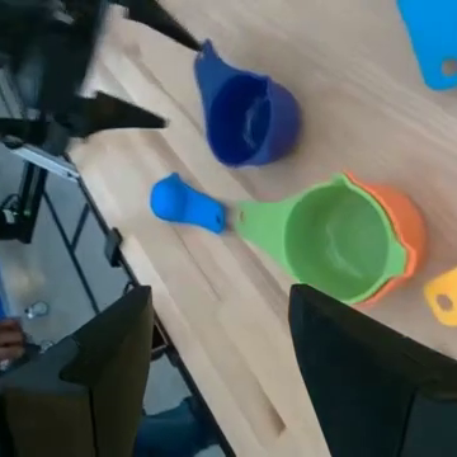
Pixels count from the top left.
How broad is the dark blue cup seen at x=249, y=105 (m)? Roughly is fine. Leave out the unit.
0.09
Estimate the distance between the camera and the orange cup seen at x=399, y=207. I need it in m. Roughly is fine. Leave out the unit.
0.25
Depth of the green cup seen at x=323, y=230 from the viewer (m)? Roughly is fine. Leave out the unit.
0.30
